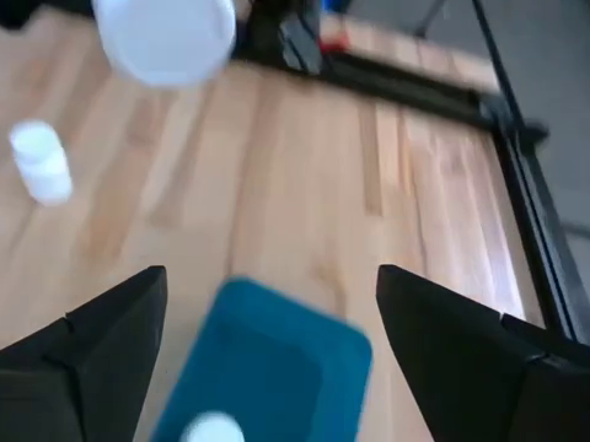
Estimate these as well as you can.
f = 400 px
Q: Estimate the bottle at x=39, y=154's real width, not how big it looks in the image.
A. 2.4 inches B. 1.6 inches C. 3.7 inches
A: B.
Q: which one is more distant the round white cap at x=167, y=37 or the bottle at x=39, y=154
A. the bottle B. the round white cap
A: A.
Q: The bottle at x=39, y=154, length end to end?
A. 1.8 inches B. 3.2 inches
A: B.
